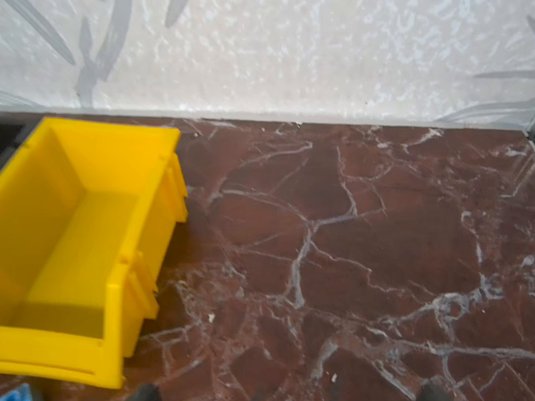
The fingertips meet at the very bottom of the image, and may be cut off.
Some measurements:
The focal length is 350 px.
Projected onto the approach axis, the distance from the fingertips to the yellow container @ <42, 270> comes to 17.9 centimeters.
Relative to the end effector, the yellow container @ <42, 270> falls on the left.
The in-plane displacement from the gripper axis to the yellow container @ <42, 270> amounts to 20.7 centimeters left and 9.9 centimeters down.
